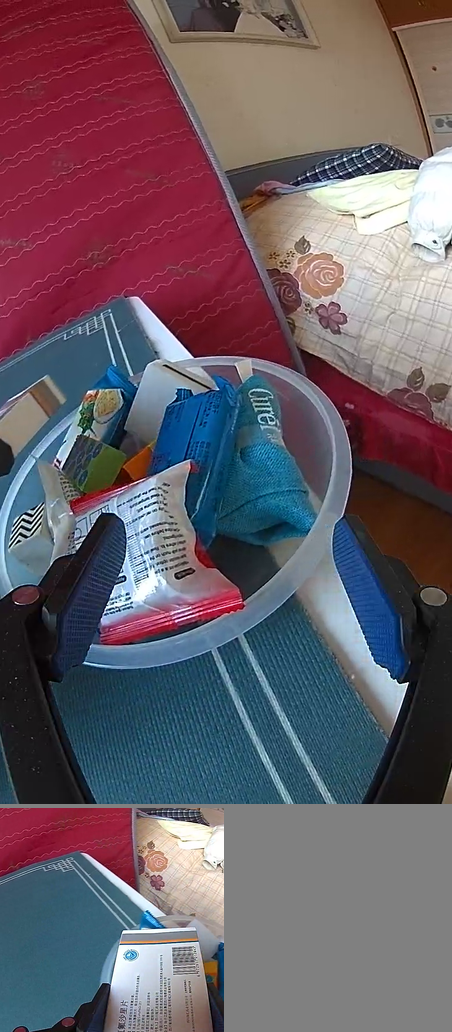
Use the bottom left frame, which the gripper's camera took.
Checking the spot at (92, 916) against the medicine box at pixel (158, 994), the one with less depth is the medicine box at pixel (158, 994).
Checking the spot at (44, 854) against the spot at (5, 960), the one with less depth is the spot at (5, 960).
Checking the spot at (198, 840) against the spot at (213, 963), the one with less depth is the spot at (213, 963).
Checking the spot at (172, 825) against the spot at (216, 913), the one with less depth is the spot at (216, 913).
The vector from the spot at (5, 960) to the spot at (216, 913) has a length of 848mm.
